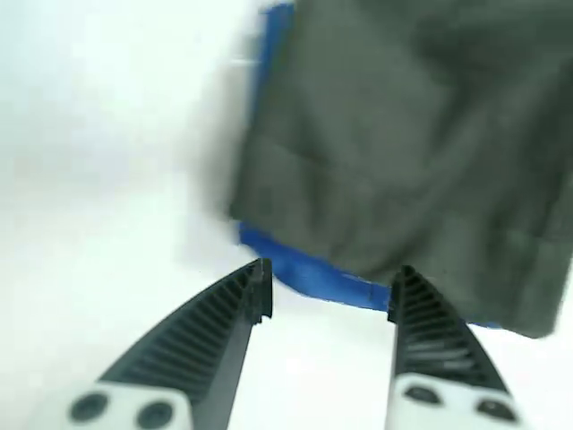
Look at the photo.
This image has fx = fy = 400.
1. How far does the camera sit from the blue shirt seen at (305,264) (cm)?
19.1 centimeters
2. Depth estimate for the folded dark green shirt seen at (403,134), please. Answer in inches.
7.5 inches
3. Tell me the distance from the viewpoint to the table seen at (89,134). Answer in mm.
213 millimeters
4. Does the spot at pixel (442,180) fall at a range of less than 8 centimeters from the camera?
nope
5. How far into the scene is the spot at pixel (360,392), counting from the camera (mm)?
237 millimeters
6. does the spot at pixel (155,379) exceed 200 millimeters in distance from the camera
nope
